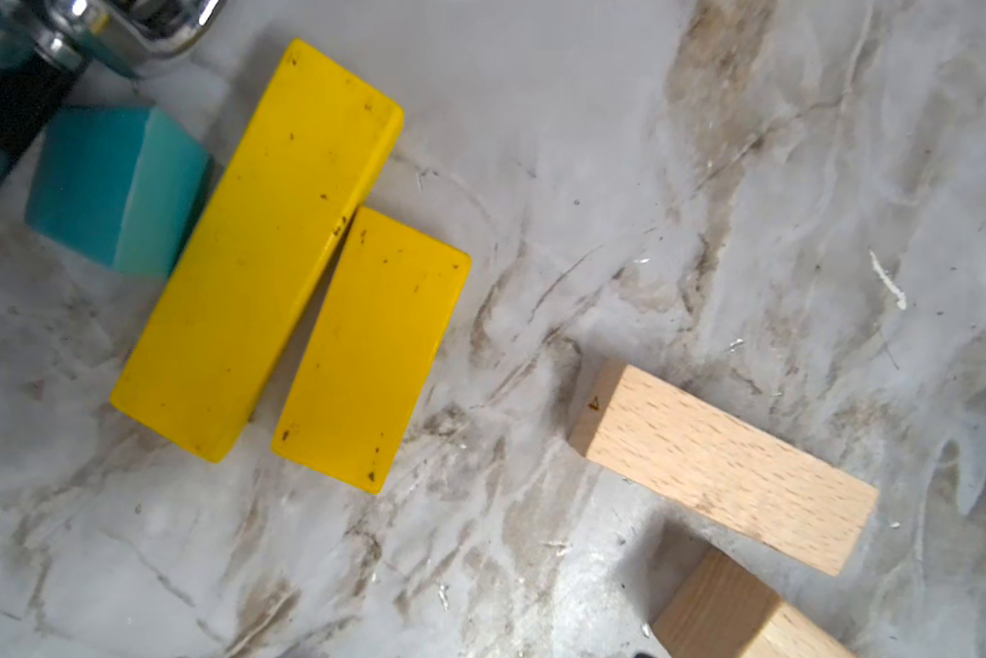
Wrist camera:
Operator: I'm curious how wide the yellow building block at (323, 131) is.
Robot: 1 inch.
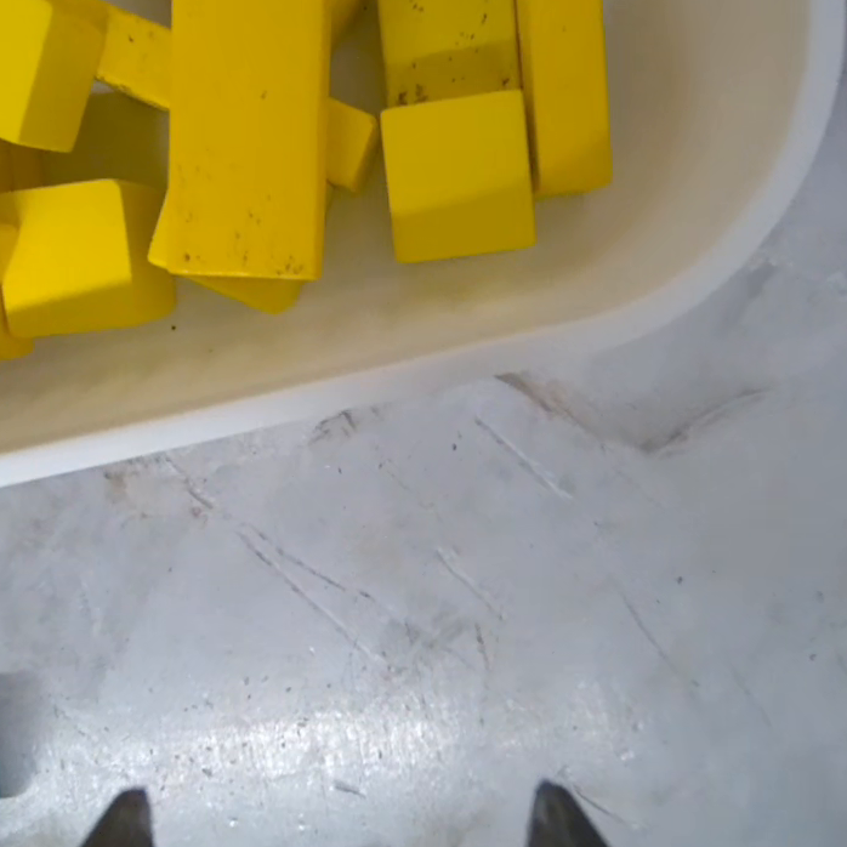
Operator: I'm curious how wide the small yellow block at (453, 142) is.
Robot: 1 inch.
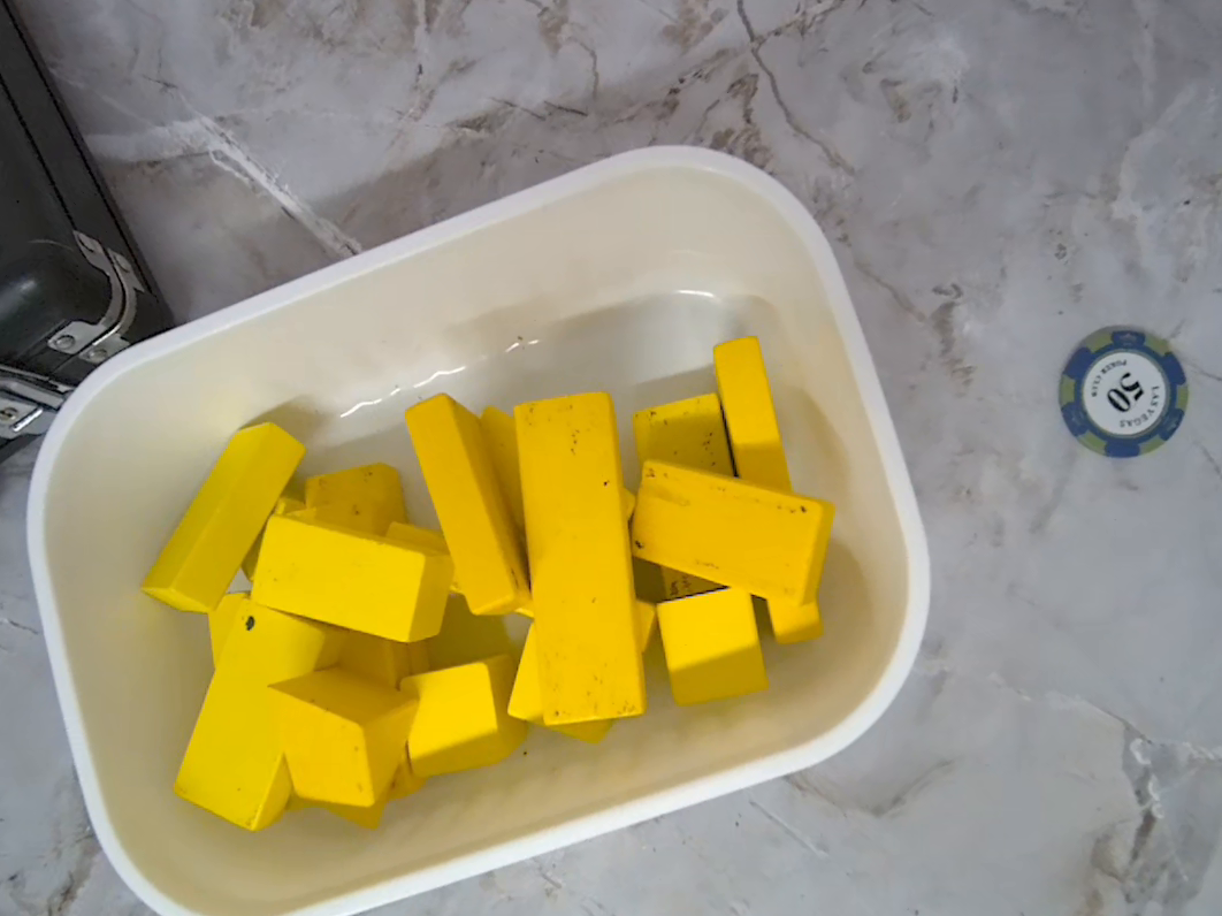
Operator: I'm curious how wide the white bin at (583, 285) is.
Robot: 6 inches.
